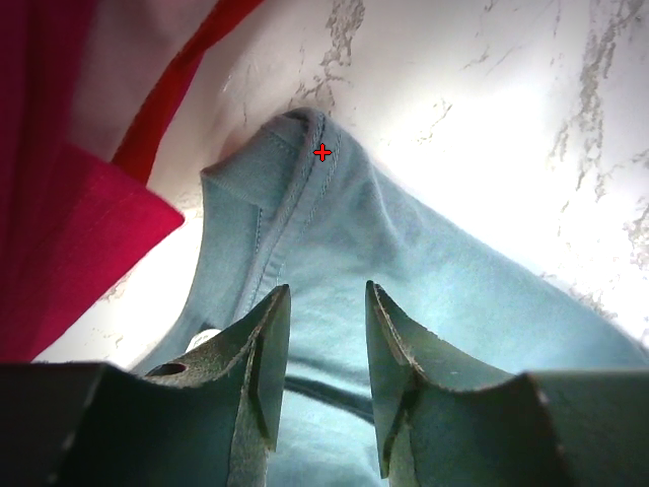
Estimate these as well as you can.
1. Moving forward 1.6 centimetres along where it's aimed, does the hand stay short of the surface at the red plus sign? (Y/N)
Y.
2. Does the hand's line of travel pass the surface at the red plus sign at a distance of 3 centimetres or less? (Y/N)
N.
